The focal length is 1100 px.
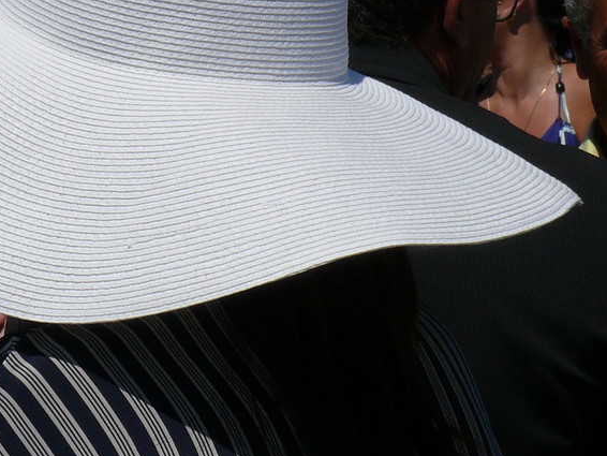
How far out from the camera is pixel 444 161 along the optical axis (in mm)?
1276

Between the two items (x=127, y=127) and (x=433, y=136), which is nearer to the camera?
(x=127, y=127)

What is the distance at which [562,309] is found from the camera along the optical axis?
1.69 m

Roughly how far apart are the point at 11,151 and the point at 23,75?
111 millimetres

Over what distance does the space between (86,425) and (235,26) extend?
0.45 m

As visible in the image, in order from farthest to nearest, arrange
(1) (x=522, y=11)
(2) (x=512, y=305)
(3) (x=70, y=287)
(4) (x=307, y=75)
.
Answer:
(1) (x=522, y=11) → (2) (x=512, y=305) → (4) (x=307, y=75) → (3) (x=70, y=287)

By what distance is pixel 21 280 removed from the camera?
1.03 meters

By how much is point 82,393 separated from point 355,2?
1124mm

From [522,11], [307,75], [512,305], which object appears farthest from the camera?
[522,11]

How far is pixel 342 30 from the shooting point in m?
1.33

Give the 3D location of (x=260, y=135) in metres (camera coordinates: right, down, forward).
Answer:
(-0.04, -0.10, 1.14)

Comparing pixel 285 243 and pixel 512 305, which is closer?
pixel 285 243

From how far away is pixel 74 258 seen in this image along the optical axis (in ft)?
3.43

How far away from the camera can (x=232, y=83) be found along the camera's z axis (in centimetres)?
121

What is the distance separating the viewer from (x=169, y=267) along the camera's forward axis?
1024mm

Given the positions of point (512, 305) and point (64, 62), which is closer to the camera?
point (64, 62)

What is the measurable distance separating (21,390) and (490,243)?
87 centimetres

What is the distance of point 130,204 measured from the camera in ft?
3.53

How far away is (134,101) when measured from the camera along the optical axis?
1.15m

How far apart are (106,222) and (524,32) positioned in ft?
12.4

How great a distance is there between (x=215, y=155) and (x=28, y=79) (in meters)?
0.24

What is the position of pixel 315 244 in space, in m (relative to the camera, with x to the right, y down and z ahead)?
(0.01, 0.01, 1.04)

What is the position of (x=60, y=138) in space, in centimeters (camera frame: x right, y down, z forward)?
(-25, -9, 113)
